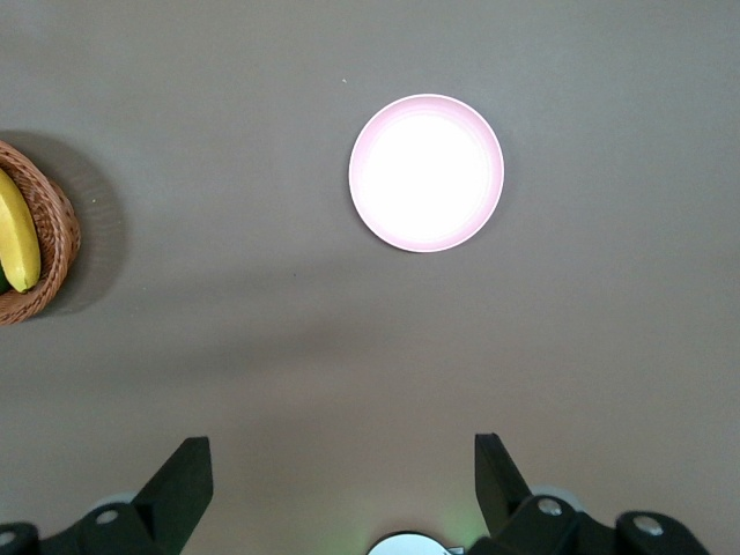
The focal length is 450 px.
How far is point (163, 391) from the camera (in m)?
0.659
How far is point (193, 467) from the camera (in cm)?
13.4
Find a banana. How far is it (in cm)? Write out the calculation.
Position in the image: (16, 236)
Opposite edges: (20, 192), (20, 291)
Size in pixels = 291 - 192 = 99 px
Physical size ~ 12.8 cm
Distance from the camera = focal length * physical size / size in pixels = 450 * 12.8 / 99 = 58.2 cm
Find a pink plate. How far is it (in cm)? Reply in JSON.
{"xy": [427, 172], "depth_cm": 58.4}
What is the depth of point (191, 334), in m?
0.641
